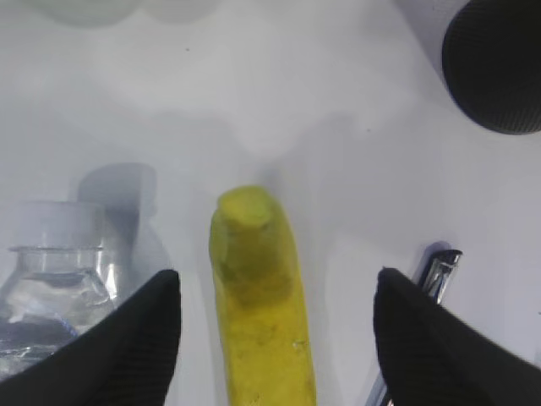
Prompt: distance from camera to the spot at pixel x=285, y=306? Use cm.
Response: The camera is 17.1 cm from the spot at pixel x=285, y=306.

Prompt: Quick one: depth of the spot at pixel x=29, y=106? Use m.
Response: 0.202 m.

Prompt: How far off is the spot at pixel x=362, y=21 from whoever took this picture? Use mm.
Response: That's 223 mm.

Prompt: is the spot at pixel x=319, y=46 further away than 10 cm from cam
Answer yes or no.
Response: yes

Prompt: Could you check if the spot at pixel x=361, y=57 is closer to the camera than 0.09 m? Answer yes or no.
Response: no

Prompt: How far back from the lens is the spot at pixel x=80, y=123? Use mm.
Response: About 204 mm.

